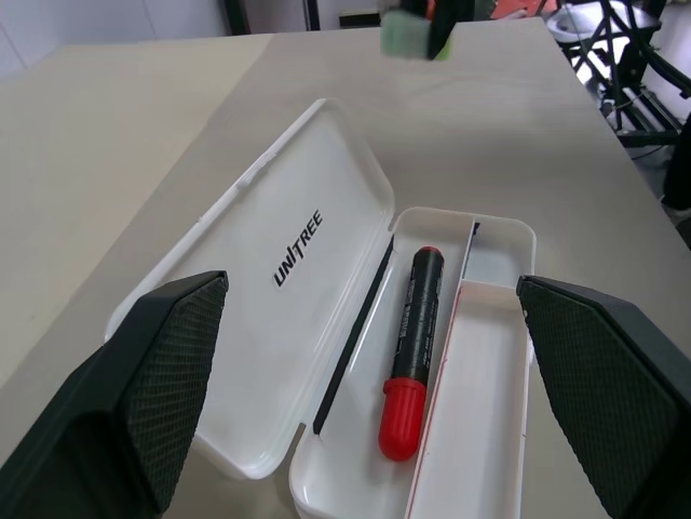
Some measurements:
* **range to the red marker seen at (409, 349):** 20.7 cm
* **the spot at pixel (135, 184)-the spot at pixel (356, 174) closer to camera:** The spot at pixel (356, 174)
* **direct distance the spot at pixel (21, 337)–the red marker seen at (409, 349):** 23.5 cm
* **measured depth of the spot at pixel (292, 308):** 20.3 cm
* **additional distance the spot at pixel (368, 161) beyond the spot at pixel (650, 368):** 21.5 cm
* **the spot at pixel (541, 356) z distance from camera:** 9.1 cm
